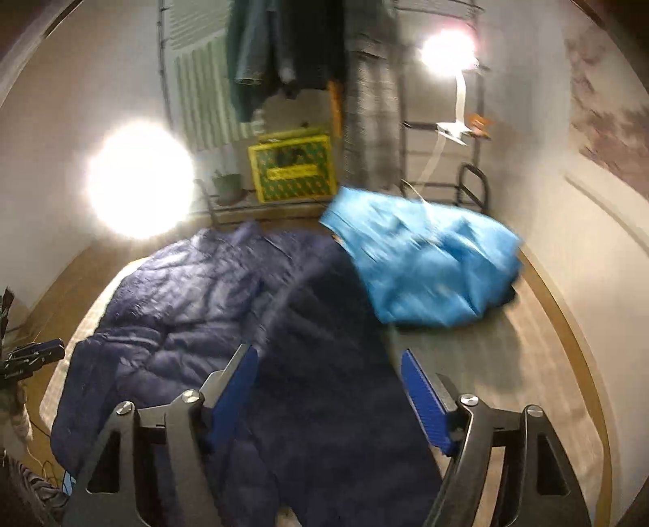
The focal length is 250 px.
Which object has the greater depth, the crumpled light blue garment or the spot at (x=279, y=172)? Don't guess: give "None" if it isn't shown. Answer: spot at (x=279, y=172)
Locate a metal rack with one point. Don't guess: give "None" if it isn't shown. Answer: (x=423, y=125)
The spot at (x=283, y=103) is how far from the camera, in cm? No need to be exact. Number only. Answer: 95
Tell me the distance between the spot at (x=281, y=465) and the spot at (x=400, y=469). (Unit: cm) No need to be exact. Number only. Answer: 13
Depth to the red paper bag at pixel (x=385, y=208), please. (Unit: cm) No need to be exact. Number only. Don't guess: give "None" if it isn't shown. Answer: None
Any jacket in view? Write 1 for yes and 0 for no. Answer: 1
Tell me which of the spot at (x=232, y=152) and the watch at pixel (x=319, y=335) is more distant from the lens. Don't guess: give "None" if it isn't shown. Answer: None
